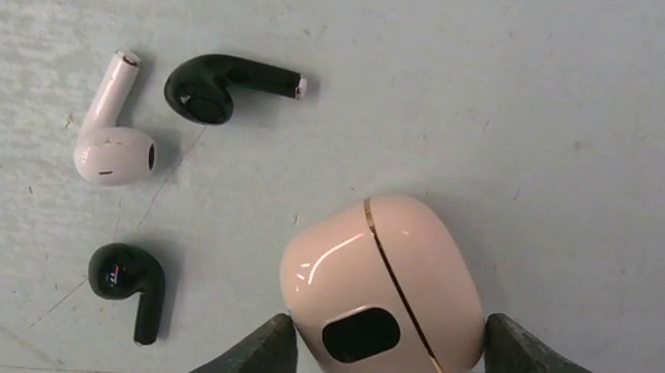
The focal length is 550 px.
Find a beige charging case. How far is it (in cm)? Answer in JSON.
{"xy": [375, 276], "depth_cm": 12.7}
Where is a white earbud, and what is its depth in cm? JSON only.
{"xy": [116, 149], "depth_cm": 12.6}
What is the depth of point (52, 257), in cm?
15.0
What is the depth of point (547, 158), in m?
0.139
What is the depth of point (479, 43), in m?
0.129
